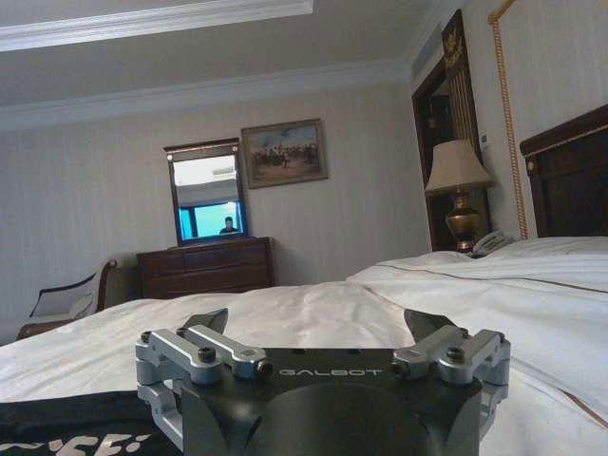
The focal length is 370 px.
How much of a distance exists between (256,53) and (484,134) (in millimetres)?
2027

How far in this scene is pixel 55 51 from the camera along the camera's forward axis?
283.0 cm

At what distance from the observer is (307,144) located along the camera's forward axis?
3.694 m

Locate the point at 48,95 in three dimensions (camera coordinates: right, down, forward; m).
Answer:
(-2.400, -1.288, 3.514)

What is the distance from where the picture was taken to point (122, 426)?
0.443m

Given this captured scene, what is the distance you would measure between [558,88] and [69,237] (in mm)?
4045

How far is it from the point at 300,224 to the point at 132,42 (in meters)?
2.082

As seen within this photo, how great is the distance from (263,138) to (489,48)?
2102mm

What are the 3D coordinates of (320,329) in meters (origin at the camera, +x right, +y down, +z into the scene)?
(0.045, 0.220, 0.828)

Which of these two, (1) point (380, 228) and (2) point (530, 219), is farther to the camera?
(1) point (380, 228)

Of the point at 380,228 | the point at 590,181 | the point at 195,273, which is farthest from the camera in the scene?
the point at 380,228

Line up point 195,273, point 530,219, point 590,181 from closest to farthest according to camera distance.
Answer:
point 590,181
point 530,219
point 195,273

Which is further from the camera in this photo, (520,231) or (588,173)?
(520,231)

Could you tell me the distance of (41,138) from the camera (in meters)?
3.675

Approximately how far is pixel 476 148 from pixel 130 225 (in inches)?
123.36

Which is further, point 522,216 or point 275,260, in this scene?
point 275,260

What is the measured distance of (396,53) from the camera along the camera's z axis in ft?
11.802

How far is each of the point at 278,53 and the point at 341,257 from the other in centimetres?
197.9

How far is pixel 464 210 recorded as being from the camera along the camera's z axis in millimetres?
2365

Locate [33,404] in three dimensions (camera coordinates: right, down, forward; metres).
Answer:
(-0.373, 0.244, 0.516)

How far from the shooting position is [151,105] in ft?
12.120

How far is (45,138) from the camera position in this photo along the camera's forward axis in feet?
12.057

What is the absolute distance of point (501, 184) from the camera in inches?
90.70
